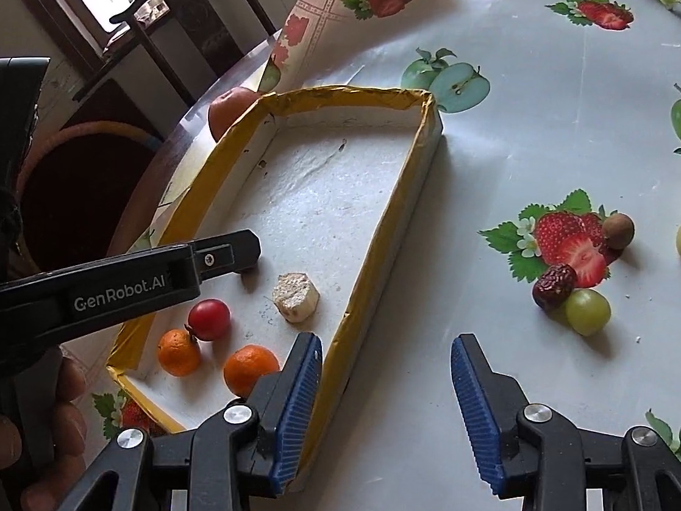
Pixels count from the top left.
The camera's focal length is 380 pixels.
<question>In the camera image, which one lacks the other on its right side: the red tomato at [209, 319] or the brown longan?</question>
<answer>the brown longan</answer>
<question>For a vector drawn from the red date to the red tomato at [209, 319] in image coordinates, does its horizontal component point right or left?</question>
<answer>left</answer>
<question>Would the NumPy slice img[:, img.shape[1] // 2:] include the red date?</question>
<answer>yes</answer>
